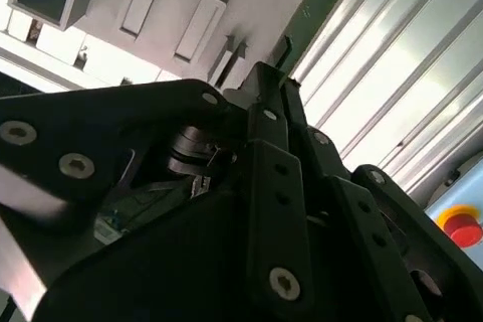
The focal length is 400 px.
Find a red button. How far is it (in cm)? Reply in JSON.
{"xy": [463, 228], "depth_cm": 33.4}
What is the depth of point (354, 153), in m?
0.369
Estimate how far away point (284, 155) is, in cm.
9.9
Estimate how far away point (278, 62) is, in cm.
16.5
